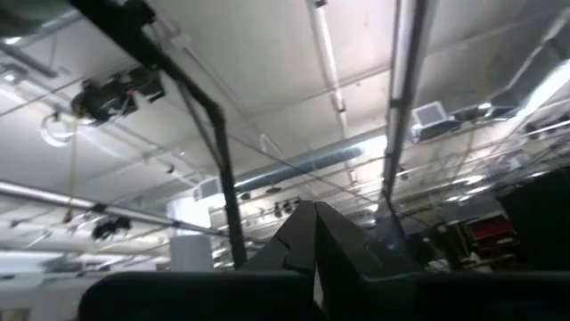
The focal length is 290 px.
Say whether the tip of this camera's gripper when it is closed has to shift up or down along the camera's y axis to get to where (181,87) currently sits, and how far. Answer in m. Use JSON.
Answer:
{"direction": "up", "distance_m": 0.228}

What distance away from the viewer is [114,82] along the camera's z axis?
2.310 metres

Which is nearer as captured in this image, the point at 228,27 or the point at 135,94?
the point at 228,27

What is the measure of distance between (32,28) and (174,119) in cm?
165.0

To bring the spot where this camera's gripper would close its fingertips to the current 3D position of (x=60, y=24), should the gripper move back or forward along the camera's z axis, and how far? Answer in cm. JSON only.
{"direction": "forward", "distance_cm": 133.5}

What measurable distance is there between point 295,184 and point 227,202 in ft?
13.119

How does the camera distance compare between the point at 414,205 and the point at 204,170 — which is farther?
the point at 414,205

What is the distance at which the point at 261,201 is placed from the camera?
498.2 centimetres

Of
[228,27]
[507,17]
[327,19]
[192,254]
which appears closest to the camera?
[228,27]

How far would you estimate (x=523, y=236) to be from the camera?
11.553 ft

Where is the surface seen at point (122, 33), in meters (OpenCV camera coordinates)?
(-0.343, -0.271, 0.603)

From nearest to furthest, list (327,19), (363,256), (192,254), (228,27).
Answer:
(363,256), (228,27), (327,19), (192,254)

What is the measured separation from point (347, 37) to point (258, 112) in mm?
1168

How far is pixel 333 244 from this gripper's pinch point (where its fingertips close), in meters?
0.034

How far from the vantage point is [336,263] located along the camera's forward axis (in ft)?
0.246

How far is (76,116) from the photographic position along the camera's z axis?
2378 millimetres

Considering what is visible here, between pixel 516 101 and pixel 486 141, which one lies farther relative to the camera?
pixel 486 141

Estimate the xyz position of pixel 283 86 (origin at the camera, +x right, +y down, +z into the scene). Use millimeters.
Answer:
(-22, -755, 2865)

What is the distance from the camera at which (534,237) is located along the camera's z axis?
3.331 metres

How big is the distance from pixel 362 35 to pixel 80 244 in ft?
18.612

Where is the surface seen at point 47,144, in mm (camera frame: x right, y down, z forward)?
(-2170, -161, 2610)

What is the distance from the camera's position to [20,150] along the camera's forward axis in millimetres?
2557

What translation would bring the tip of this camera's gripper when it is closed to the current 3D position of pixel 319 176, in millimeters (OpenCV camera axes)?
(543, 220, 4698)

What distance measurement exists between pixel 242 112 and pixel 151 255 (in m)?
4.336

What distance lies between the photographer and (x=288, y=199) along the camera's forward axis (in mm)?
5215

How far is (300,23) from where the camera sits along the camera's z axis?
2.289m

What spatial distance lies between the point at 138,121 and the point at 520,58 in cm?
422.7
